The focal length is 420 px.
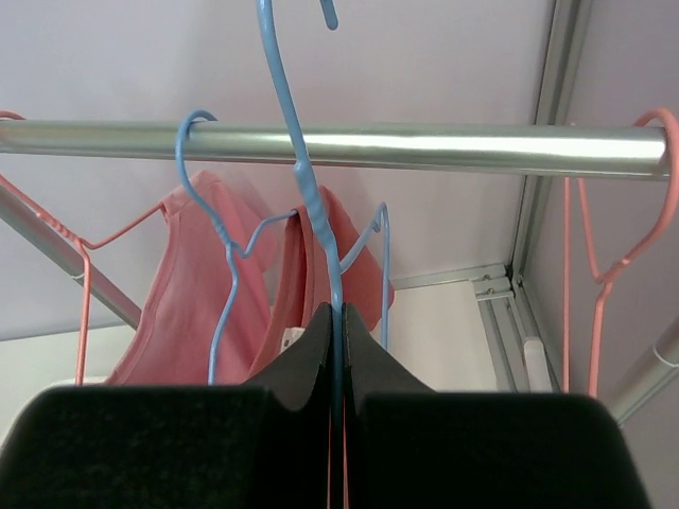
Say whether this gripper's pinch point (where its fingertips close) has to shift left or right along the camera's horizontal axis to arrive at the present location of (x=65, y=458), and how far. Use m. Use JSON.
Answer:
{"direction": "left", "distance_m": 0.020}

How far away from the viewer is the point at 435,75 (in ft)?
1.543

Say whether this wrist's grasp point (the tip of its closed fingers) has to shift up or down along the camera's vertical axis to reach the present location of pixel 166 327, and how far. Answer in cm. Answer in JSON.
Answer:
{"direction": "down", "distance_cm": 4.5}

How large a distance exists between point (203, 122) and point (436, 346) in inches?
22.27

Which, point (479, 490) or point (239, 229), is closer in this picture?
point (479, 490)

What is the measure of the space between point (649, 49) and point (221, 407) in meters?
0.433

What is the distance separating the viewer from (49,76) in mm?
456

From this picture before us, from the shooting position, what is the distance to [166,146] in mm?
206

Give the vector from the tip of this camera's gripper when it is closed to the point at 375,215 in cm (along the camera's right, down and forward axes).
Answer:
(4.8, -8.0, 48.9)

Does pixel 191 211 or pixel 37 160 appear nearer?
pixel 191 211

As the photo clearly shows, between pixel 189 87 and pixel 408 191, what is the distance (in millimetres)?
319

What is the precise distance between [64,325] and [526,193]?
36.50 inches

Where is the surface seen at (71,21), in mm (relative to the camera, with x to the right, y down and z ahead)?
(-275, -237, 414)

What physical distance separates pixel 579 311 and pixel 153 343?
0.512 metres

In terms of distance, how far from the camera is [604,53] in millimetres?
394

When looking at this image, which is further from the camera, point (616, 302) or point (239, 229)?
point (239, 229)

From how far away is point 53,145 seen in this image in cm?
22.9

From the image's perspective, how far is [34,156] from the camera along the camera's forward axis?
53.6 centimetres

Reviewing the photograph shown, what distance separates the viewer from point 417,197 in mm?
617

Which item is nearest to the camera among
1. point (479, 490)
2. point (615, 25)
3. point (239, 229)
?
point (479, 490)

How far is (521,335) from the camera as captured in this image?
0.670 metres

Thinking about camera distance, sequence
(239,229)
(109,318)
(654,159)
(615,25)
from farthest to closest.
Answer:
1. (109,318)
2. (239,229)
3. (615,25)
4. (654,159)

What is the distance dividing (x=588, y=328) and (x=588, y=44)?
0.333 metres

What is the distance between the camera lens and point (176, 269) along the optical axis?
0.398 m

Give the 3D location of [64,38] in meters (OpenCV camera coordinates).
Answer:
(-0.291, -0.227, 0.426)

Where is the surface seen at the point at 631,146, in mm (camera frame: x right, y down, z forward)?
(104, -40, 149)

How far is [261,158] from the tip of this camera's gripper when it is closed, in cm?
8.6
